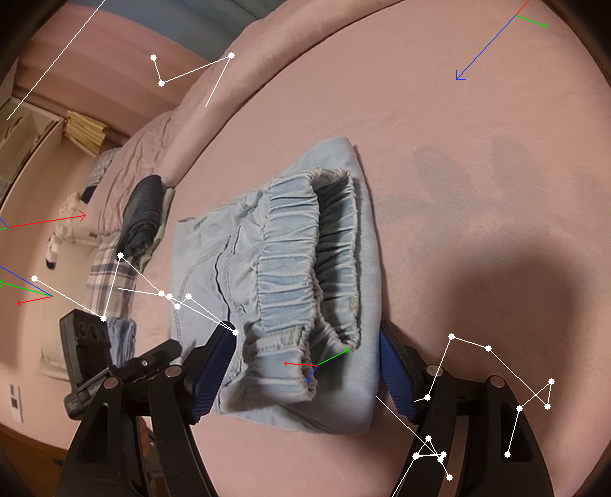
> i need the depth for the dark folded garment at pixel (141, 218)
The depth is 17.5 inches.
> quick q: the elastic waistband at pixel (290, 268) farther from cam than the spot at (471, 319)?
Yep
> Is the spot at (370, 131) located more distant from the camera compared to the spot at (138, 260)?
Nope
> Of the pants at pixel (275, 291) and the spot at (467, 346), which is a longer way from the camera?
The farther one is the pants at pixel (275, 291).
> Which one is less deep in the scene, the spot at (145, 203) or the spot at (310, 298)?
Looks like the spot at (310, 298).
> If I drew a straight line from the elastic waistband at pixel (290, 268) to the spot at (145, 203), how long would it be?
21.2 inches
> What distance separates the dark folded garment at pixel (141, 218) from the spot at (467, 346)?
Roughly 23.3 inches.
